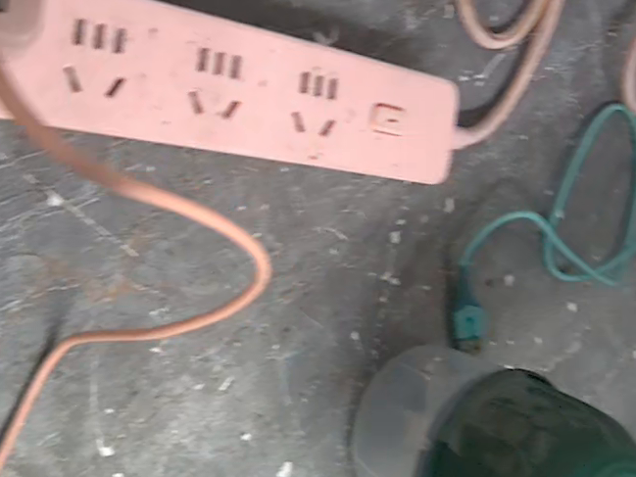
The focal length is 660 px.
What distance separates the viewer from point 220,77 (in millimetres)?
231

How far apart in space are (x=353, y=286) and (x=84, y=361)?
0.403 feet

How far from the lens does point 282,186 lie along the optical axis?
28.2 centimetres

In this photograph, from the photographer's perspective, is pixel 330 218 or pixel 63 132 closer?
pixel 63 132

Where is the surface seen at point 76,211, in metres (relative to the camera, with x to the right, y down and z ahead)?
(-0.089, -0.010, 0.239)

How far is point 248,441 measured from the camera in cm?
29.1

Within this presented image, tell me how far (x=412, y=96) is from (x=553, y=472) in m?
0.146

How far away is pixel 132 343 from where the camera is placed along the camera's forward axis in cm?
25.7

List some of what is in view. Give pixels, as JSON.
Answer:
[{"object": "pink cable", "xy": [260, 283]}]

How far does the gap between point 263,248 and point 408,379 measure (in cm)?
9.1

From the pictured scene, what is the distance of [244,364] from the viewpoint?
28.5 cm

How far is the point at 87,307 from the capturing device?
0.246 metres

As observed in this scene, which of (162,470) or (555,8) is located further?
(555,8)

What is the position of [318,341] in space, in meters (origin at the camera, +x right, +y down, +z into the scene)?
(0.000, 0.043, 0.303)

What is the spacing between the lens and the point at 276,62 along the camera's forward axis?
0.242 m

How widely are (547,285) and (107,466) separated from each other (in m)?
0.254

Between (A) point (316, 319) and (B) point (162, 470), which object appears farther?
(A) point (316, 319)

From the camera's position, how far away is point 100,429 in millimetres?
255
